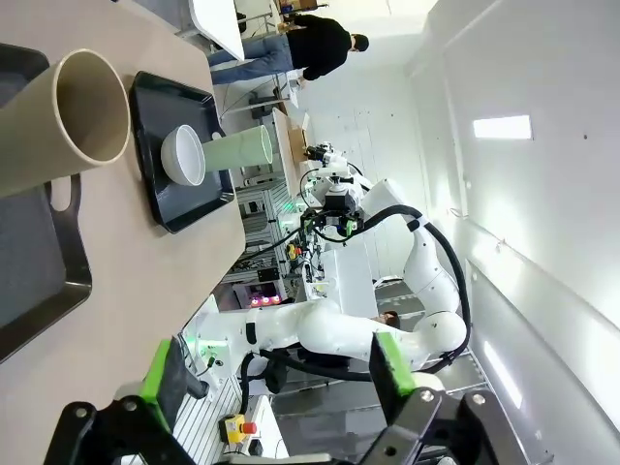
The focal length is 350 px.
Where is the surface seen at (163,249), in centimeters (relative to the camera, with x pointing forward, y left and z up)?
(57.3, 23.9, -1.6)

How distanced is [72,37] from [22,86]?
140mm

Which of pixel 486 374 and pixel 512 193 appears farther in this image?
pixel 486 374

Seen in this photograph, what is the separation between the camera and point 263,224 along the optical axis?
2461 millimetres

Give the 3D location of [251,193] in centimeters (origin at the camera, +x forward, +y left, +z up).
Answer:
(250.9, 37.0, 33.7)

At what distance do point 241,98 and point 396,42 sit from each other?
85.47 inches

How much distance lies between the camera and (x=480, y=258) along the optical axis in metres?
3.58

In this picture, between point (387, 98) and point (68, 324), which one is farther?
point (387, 98)

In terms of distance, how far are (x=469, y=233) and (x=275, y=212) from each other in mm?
2567

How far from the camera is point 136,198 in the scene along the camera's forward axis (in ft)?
1.68

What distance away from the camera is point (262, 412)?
1.12 meters

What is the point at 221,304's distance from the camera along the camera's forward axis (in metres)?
2.98

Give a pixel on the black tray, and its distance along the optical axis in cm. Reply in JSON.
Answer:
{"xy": [179, 207], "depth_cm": 64.9}

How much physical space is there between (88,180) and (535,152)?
287.5 cm

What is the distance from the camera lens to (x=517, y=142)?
8.215ft

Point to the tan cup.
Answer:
[58, 116]

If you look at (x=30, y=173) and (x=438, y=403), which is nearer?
(x=438, y=403)

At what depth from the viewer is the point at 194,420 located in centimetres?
79.6

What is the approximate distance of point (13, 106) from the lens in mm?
172
